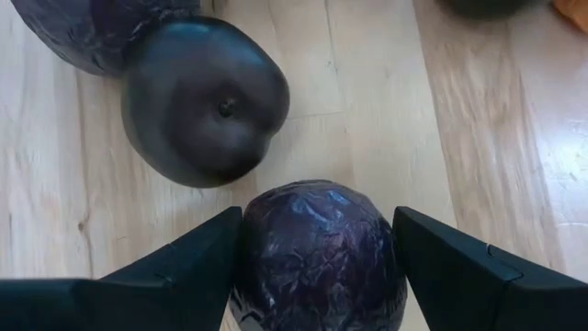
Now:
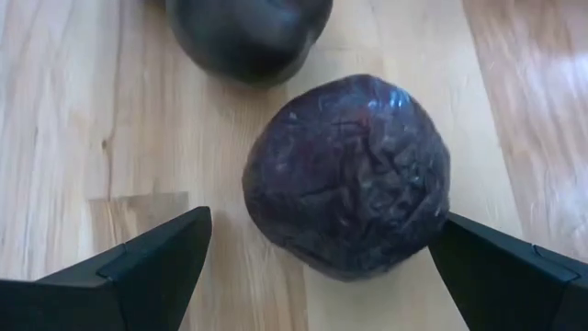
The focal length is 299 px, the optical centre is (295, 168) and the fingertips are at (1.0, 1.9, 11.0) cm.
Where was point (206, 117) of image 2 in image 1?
[177, 193]
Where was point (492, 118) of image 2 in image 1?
[447, 180]
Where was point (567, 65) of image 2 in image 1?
[519, 124]
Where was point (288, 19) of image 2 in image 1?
[243, 135]
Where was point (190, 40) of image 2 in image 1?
[149, 157]
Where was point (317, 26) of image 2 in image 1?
[274, 128]
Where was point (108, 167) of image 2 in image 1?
[88, 248]
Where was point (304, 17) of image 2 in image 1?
[259, 127]
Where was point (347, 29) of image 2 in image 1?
[311, 95]
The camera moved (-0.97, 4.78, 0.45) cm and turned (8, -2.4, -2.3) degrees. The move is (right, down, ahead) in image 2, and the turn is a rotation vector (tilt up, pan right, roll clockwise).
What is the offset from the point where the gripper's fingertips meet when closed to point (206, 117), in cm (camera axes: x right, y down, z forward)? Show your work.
In image 1: (177, 193)
Lens distortion: small
Corrected for the turn = (177, 193) rotated by (-8, 2.4, 2.3) degrees = (187, 230)
Disparity in y = 230 - 117 = 113 px
Pixels from centre = 230 - 168 = 62 px
Depth = (focal length * move down - pixels from centre * move ahead) / disparity = (299 * 4.78 - 62 * 0.45) / 113 = (1429.22 - 27.9) / 113 = 1401.32 / 113 = 12.4 cm
Right of the camera = (x - centre x) * depth / focal length = (206 - 295) * 12.4 / 299 = -3.7 cm
Down from the camera = (y - centre y) * depth / focal length = (117 - 168) * 12.4 / 299 = -2.1 cm
From the fingertips = (right, down, depth) - fingertips = (-3.7, -2.1, 12.4) - (1.0, 1.9, 11.0) = (-4.7, -4.0, 1.4) cm
Between the fingers? no
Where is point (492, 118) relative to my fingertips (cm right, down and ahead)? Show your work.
In image 1: (447, 180)
Lens distortion: small
Corrected for the turn = (447, 180) rotated by (-8, 2.4, 2.3) degrees = (464, 230)
Disparity in y = 230 - 118 = 112 px
Pixels from centre = 230 - 168 = 62 px
Depth = (focal length * move down - pixels from centre * move ahead) / disparity = (299 * 4.78 - 62 * 0.45) / 112 = (1429.22 - 27.9) / 112 = 1401.32 / 112 = 12.5 cm
Right of the camera ≈ 8.4 cm
Down from the camera ≈ -2.1 cm
From the fingertips = (right, down, depth) - fingertips = (8.4, -2.1, 12.5) - (1.0, 1.9, 11.0) = (7.4, -4.0, 1.5) cm
Between the fingers? no
